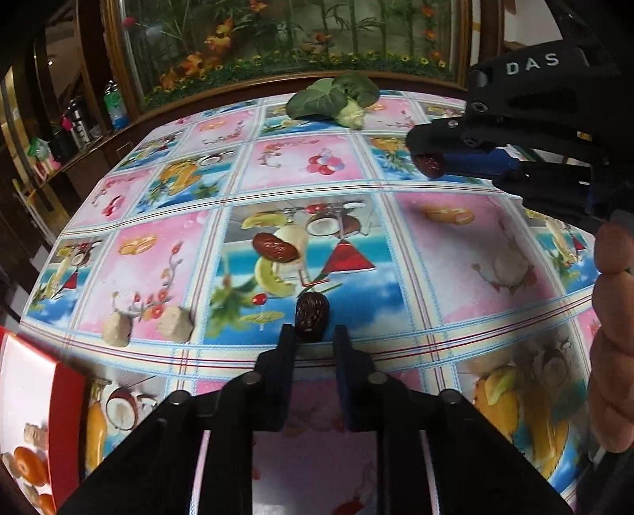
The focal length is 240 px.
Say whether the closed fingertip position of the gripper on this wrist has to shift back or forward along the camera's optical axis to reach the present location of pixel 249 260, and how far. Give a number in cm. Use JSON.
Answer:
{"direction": "forward", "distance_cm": 4.0}

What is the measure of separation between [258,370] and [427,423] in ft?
0.210

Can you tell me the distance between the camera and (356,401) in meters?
0.072

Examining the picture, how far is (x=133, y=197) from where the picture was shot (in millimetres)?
252

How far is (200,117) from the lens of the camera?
0.402 m

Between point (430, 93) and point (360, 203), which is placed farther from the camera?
point (430, 93)

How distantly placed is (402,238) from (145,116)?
56.72 inches

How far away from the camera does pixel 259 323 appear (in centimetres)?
13.9

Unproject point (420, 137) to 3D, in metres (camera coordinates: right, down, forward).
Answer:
(0.057, -0.071, 0.110)

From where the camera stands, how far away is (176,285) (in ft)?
0.526

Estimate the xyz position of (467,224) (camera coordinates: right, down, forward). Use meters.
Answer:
(0.132, -0.038, 0.179)

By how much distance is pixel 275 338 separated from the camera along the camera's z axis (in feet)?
0.436

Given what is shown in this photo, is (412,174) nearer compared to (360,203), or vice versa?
(360,203)

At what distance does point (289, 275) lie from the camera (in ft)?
0.522

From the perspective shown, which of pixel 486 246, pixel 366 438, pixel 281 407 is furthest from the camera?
pixel 486 246

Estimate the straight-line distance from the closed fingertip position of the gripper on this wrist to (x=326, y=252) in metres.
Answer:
0.061

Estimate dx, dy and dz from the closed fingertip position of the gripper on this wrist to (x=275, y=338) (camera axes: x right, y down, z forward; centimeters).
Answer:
(-2.1, 0.5, 0.3)

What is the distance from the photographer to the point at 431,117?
0.350 meters

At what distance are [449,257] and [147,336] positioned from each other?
0.222 meters

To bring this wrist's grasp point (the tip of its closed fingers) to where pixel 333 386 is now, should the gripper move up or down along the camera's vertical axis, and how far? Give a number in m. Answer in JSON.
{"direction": "down", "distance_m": 0.025}

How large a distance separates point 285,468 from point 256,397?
55mm

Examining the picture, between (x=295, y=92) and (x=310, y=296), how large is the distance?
116.3 cm

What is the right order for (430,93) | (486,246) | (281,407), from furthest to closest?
(430,93) > (486,246) > (281,407)

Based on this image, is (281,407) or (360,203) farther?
(360,203)

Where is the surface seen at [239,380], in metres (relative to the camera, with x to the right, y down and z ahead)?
(-0.026, 0.039, 0.075)

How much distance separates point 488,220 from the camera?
182mm

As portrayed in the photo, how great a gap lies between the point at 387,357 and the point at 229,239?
0.143 m
